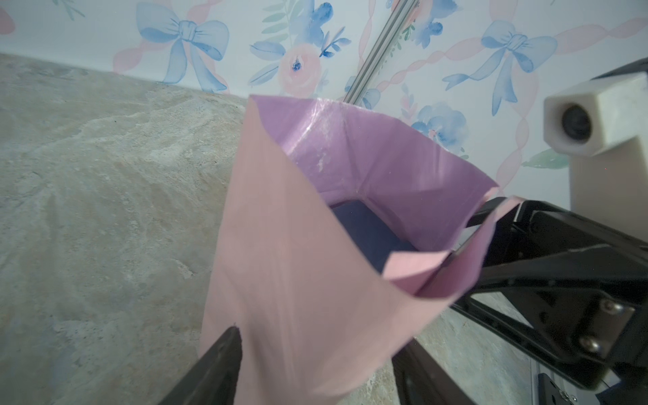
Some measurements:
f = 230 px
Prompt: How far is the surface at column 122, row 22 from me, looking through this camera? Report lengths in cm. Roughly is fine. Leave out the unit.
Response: 34

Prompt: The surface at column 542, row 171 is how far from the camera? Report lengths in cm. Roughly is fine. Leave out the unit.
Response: 51

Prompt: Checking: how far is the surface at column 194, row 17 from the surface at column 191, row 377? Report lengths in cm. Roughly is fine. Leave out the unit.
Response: 50

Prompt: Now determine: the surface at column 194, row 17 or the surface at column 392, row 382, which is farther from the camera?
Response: surface at column 194, row 17

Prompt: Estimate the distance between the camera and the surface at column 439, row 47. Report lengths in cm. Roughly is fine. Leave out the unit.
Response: 60

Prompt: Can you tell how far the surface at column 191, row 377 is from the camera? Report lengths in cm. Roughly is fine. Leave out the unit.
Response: 7

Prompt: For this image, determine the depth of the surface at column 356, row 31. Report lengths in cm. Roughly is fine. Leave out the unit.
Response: 61

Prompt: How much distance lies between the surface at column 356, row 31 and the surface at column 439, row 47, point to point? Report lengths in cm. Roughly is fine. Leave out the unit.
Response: 23

